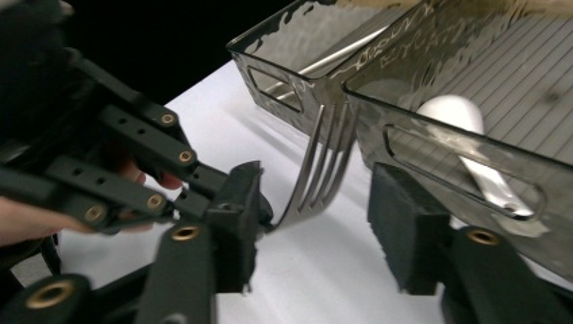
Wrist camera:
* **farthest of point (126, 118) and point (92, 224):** point (126, 118)
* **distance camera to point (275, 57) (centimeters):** 35.5
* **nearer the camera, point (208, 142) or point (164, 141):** point (164, 141)
